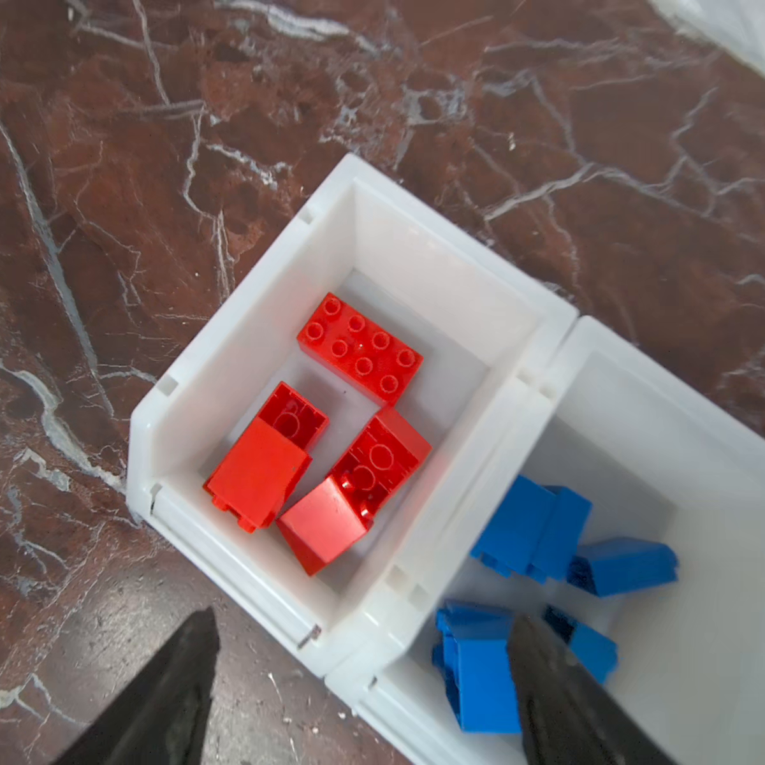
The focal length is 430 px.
1. Which object has the smaller footprint in reality, the white plastic end bin near (366, 245) or the small red studded plastic brick near (341, 338)?
small red studded plastic brick
2. To reach the blue lego near (596, 651), which way would the white plastic end bin near (366, 245) need to slide across the image, right or left?
right
3. Someone wants to drag the small red studded plastic brick near (341, 338) to the blue lego near (596, 651). Do they drag it right or left in the picture?
right
4. In the photo, compared with the small red studded plastic brick near (341, 338), is the blue lego near (596, 651) down or up?
down
5. To get to the white plastic end bin near (366, 245), what vertical direction in the photo does the blue lego near (596, 651) need to move in?
up
